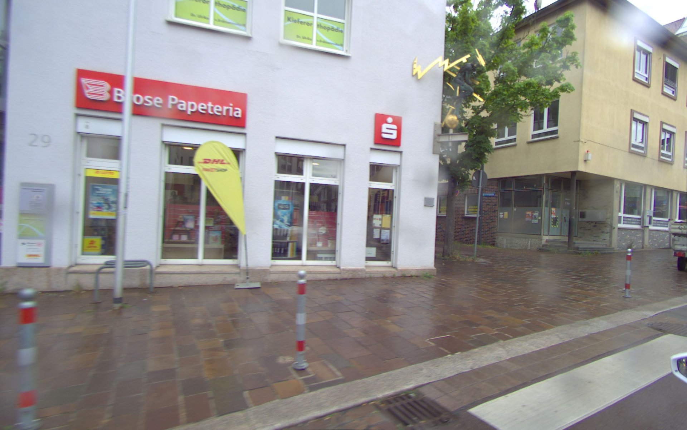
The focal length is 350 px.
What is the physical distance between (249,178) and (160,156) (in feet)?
5.60

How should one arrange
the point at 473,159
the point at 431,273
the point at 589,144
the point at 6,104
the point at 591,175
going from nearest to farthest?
the point at 6,104
the point at 431,273
the point at 473,159
the point at 589,144
the point at 591,175

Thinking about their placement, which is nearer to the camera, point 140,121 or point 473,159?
point 140,121

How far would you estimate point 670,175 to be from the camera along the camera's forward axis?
19273 mm

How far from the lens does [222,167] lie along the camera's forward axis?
6.54 metres

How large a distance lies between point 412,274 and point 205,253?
15.2ft

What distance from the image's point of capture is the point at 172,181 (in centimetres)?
1710

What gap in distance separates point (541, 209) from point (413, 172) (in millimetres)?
11011

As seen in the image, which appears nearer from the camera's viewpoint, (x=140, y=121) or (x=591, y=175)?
(x=140, y=121)

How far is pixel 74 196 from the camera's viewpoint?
6.44 meters

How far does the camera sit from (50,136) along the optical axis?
611 centimetres

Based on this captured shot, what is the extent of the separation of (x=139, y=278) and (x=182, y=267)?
754 mm

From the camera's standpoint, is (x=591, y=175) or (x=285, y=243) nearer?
(x=285, y=243)

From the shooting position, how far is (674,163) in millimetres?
19435

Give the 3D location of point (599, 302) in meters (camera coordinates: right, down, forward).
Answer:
(5.05, 1.63, 7.03)

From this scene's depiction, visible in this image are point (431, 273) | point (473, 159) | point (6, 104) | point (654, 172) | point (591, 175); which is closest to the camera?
point (6, 104)

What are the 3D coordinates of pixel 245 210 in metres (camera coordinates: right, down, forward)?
(-2.04, -0.13, 7.16)

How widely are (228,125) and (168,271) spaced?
296 cm

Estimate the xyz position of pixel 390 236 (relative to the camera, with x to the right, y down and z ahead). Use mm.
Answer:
(1051, 427, 8386)

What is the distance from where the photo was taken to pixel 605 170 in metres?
15.9

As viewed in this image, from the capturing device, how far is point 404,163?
27.0 ft

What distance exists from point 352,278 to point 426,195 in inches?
101

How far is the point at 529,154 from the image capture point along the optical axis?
54.1 ft
